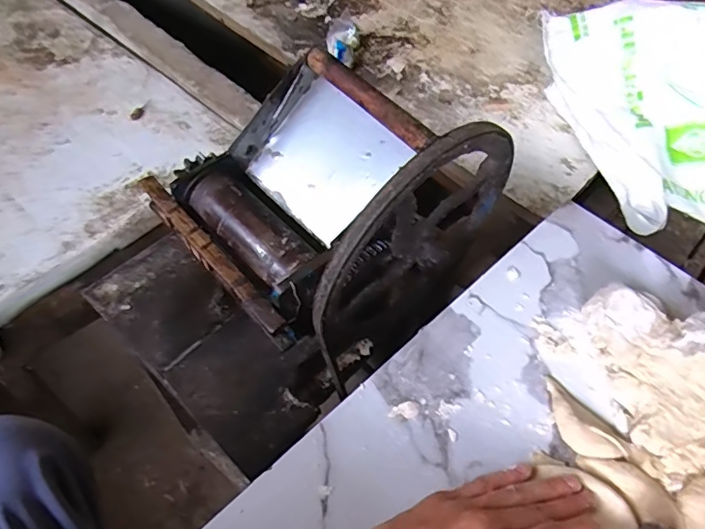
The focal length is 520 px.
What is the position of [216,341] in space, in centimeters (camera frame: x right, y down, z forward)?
(-17.7, 10.0, 68.1)

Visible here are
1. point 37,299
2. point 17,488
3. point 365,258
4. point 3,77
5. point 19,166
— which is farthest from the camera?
point 3,77

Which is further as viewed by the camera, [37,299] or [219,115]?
[219,115]

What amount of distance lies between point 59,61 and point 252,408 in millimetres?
880

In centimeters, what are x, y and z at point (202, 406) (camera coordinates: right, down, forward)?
(-18.1, 17.2, 63.3)

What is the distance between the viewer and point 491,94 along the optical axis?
1001 millimetres

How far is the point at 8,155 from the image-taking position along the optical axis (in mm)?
860

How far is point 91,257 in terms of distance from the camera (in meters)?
0.78

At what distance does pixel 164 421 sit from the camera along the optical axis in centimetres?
119.1

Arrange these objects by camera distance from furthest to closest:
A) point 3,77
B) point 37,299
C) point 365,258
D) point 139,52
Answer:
point 139,52 > point 3,77 > point 37,299 > point 365,258

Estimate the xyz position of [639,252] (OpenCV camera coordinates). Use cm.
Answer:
(28.6, -1.2, 52.2)

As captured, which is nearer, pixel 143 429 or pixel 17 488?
pixel 17 488

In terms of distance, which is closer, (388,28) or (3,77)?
(3,77)

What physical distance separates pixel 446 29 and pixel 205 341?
855 mm

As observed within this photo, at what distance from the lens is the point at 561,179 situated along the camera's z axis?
871mm

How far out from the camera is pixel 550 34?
3.049 ft

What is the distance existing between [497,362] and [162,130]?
2.448ft

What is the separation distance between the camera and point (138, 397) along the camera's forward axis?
47.94 inches

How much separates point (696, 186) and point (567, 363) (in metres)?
0.56

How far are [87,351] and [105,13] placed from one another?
773 mm

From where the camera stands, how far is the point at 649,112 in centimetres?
86.0

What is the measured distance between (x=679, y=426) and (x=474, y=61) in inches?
34.13

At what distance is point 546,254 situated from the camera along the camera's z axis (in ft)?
1.69
